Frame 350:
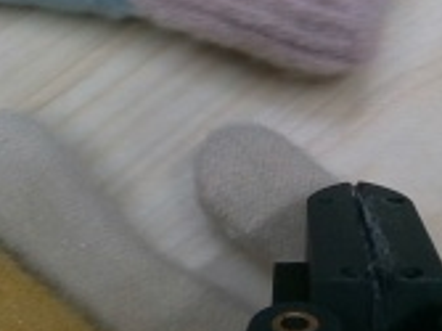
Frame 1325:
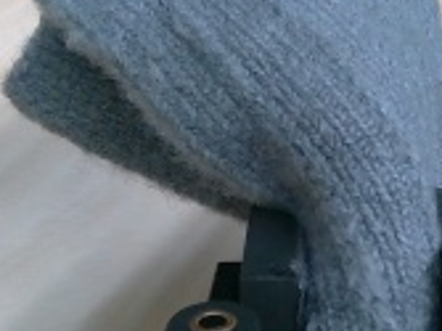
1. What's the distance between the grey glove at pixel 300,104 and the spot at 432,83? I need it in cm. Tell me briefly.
Estimated: 4.9 cm.
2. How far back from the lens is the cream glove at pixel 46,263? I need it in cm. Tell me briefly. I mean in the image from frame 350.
9.7 cm from the camera.
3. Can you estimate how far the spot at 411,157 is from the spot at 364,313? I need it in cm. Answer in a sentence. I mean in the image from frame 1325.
They're about 2.6 cm apart.
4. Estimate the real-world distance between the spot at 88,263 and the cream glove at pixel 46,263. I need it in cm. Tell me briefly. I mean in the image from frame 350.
0.7 cm or so.
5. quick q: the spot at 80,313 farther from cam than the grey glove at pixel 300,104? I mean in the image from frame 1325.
yes
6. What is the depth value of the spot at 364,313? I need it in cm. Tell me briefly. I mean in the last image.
Maybe 8.2 cm.
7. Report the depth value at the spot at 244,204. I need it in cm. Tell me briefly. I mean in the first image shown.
Approximately 9.7 cm.
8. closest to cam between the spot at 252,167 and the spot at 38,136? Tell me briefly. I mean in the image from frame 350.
The spot at 252,167, I think.
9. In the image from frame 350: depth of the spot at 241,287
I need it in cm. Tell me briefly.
Close to 10.0 cm.
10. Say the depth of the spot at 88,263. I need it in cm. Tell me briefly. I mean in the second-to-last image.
9.6 cm.
